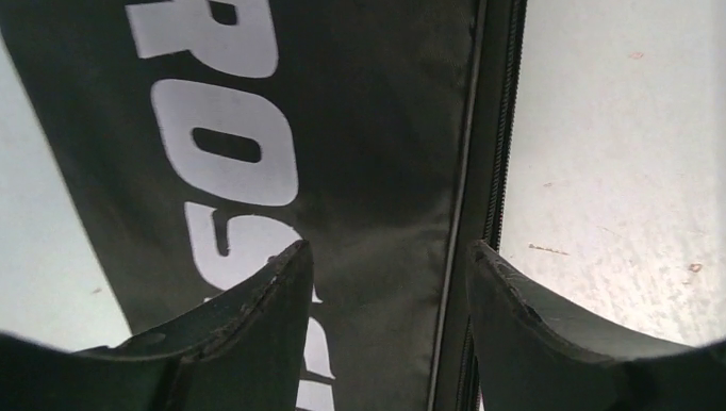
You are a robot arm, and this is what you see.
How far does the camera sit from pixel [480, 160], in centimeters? 17.6
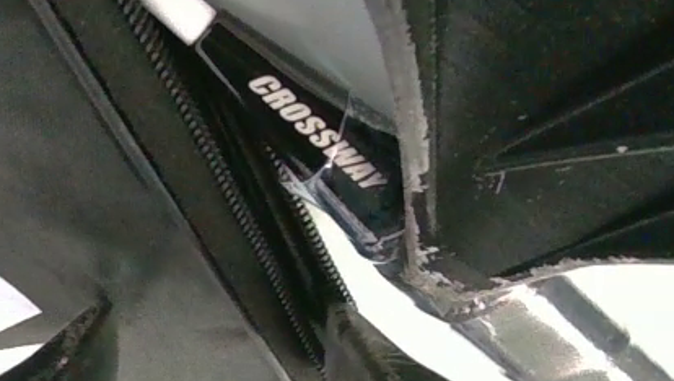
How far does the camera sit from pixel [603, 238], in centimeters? 10.2
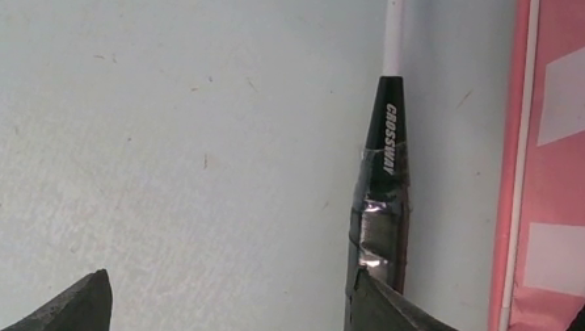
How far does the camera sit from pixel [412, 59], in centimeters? 24.8
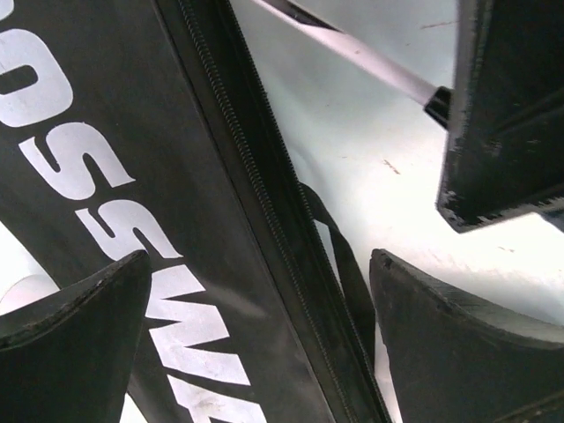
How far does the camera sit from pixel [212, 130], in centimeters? 14.7
